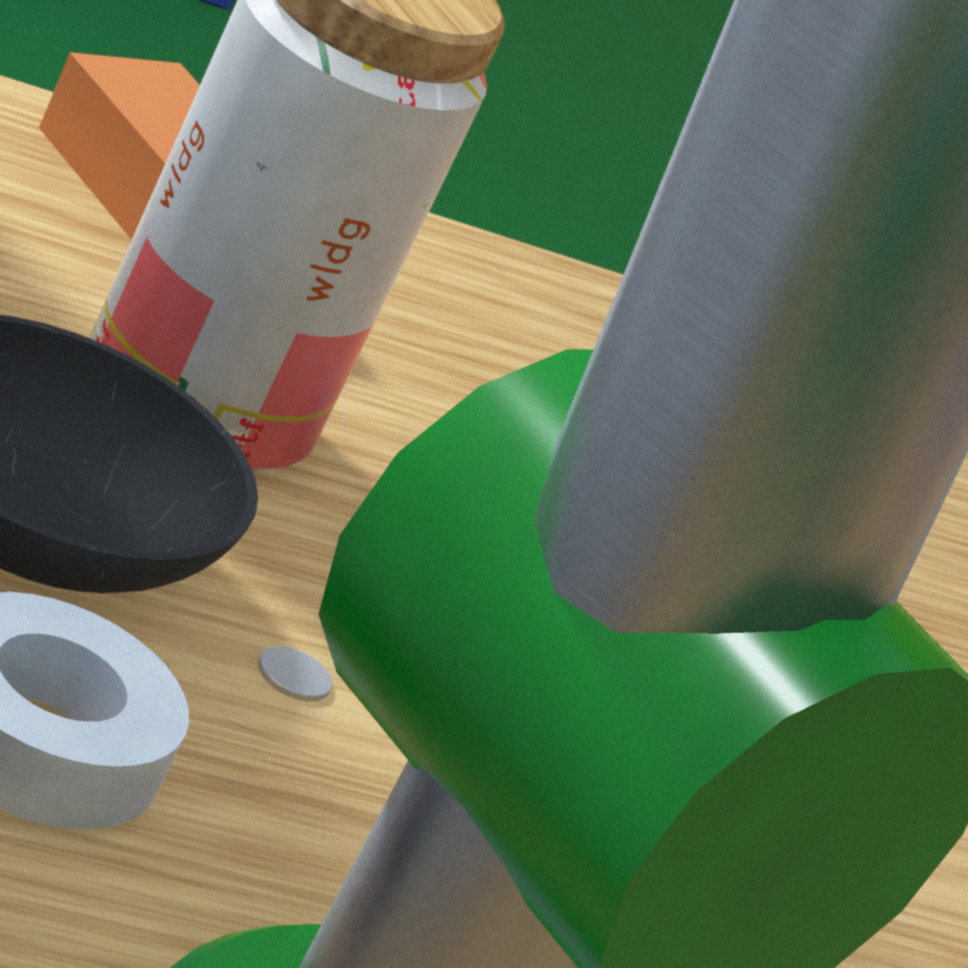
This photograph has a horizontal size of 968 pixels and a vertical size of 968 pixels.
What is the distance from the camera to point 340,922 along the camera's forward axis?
714 mm

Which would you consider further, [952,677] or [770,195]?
[952,677]

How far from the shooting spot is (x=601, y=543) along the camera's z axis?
2.123 feet

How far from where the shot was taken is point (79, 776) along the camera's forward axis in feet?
2.692

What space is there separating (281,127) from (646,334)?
328 mm

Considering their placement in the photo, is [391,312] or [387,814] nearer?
[387,814]

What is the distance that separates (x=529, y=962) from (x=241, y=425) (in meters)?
0.326

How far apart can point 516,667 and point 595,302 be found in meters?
0.545

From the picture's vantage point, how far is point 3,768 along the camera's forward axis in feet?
2.687

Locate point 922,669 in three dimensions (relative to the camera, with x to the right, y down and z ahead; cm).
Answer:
(7.8, 3.3, 64.7)

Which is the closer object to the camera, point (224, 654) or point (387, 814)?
point (387, 814)

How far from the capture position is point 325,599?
69.9cm

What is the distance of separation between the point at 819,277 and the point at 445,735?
4.87 inches

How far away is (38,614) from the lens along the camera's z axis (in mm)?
860

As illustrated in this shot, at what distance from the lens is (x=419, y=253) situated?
116.8 cm

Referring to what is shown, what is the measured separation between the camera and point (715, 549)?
24.99 inches

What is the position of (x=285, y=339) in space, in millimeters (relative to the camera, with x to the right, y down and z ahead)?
(-53, -39, 971)
